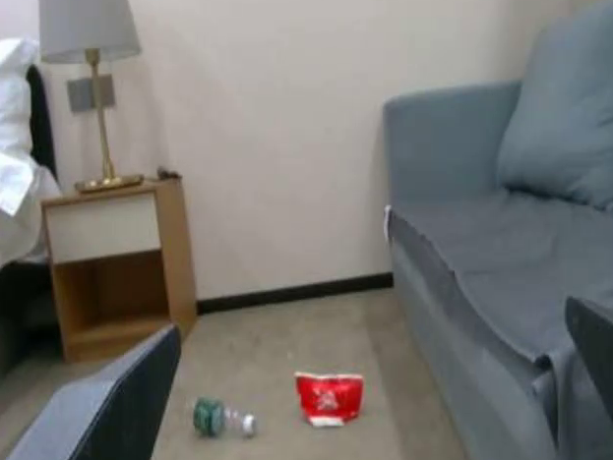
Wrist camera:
**Question:** How far is it from the surface at 123,291 over to the surface at 513,302 (m)? Return JSON.
**Answer:** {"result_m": 1.67}

**Question:** Give me the depth of the surface at 202,86. Report lengths in m. Return JSON.
**Answer:** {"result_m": 1.95}

**Question:** depth of the surface at 353,16
Report lengths in m. Return JSON.
**Answer:** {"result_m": 1.91}

**Question:** What is the depth value of the surface at 101,8 (m)? Return JSON.
**Answer:** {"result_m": 1.64}

**Question:** How far off is the surface at 224,390 from whoever took this picture (m)? Return JSON.
**Answer:** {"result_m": 1.36}

**Question:** Camera-to-surface at 363,235 range (m)? Return JSON.
**Answer:** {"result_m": 2.00}

**Question:** What's the depth to the surface at 123,291 (m)? Return JSON.
**Answer:** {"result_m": 1.98}

**Question:** In this picture, how far from the camera is the surface at 513,302 (m)? Return JSON.
**Answer:** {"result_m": 0.67}

